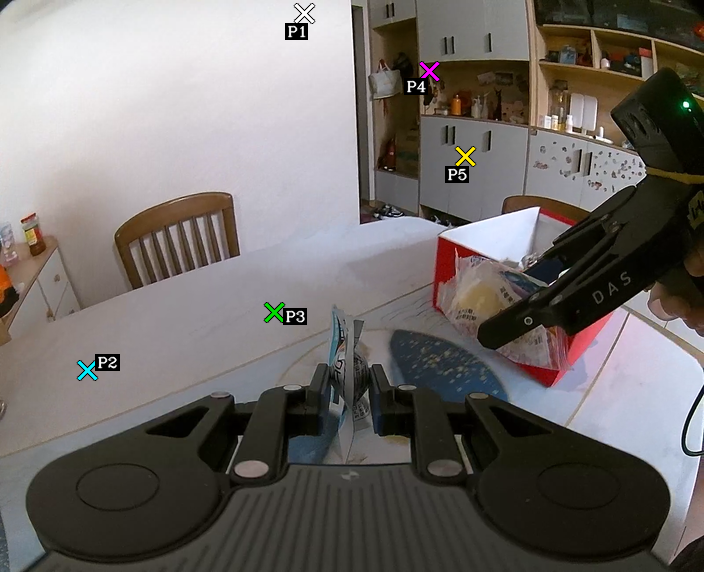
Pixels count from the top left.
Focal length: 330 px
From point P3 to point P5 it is 2.23m.
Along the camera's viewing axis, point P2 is 0.33m out.
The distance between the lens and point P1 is 0.92m.
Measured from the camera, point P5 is 2.17m away.
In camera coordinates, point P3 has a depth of 0.44m.
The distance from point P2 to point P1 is 1.33m.
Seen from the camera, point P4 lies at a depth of 2.19m.
